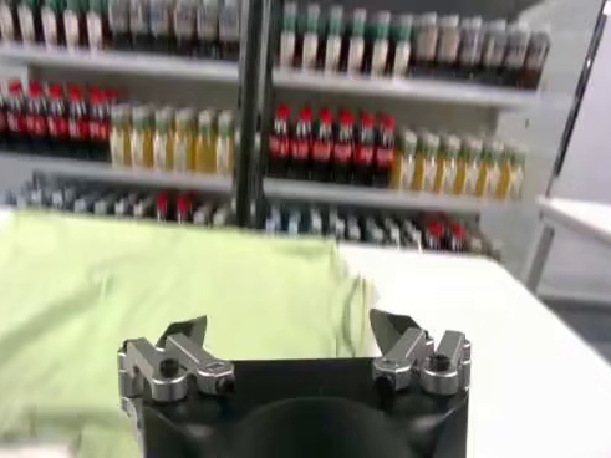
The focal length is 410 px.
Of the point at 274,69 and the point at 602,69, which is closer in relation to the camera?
the point at 274,69

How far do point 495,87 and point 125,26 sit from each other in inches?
46.41

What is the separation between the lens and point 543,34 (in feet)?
4.13

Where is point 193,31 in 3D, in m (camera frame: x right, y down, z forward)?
(-0.356, -0.623, 1.288)

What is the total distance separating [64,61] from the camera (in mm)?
1234

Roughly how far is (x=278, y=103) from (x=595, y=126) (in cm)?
160.6

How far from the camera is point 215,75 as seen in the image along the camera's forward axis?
1287 millimetres

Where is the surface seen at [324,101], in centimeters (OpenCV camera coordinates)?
(5.9, -41.8, 136.5)

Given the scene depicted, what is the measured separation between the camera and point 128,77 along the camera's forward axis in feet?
4.31

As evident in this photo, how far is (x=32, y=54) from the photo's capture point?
4.009ft

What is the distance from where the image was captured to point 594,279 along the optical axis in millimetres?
2211

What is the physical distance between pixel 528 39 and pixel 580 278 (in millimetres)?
1471

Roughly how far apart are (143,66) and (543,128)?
4.219 feet

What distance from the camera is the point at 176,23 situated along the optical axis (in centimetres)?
126.8

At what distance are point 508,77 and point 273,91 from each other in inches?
28.66

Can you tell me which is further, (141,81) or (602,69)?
(602,69)

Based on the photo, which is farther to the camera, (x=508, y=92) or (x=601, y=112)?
(x=601, y=112)

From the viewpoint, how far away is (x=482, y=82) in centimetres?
133.7

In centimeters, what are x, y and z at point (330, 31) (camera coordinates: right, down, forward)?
(7.5, -60.6, 127.9)

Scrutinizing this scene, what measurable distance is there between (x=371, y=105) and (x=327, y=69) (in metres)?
0.19

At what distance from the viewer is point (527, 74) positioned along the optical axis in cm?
129.9
